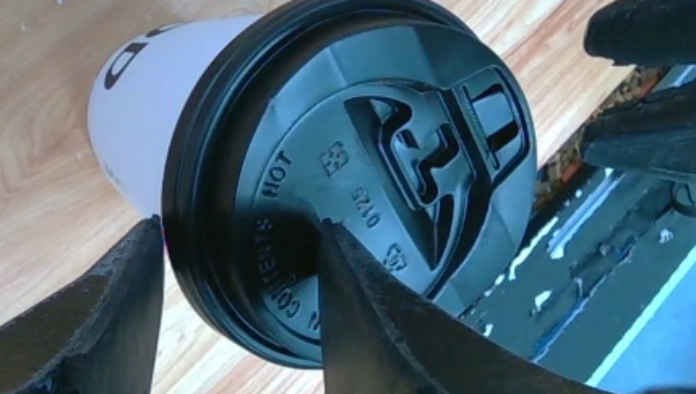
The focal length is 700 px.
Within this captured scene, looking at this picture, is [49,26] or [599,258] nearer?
[49,26]

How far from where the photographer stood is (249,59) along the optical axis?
0.442ft

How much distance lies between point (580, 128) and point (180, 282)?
12.61 inches

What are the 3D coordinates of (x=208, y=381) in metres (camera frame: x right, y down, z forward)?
(-0.058, 0.075, 0.286)

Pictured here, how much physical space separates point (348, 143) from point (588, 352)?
35.1 cm

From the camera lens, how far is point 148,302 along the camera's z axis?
119 millimetres

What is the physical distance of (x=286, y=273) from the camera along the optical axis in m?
0.146

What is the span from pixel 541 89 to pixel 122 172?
243 millimetres

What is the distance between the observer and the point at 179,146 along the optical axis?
0.449 ft

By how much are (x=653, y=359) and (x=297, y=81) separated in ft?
1.459

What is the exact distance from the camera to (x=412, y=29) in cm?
14.3

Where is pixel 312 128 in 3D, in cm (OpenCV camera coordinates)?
(-0.8, -1.4, 14.0)

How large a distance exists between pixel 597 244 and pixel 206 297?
340mm

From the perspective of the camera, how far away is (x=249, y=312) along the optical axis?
14.3 cm

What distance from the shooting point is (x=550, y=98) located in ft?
1.233

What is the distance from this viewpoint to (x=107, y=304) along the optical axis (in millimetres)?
94

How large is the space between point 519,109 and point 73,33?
0.142m

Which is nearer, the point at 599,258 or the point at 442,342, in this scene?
the point at 442,342

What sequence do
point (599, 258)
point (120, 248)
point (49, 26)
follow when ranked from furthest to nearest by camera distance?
point (599, 258) → point (49, 26) → point (120, 248)

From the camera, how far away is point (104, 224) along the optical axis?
24.1cm

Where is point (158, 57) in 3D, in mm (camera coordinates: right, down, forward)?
(-54, -39, 190)

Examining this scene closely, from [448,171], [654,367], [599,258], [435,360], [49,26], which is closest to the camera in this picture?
[435,360]

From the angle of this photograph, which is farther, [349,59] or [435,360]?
[349,59]
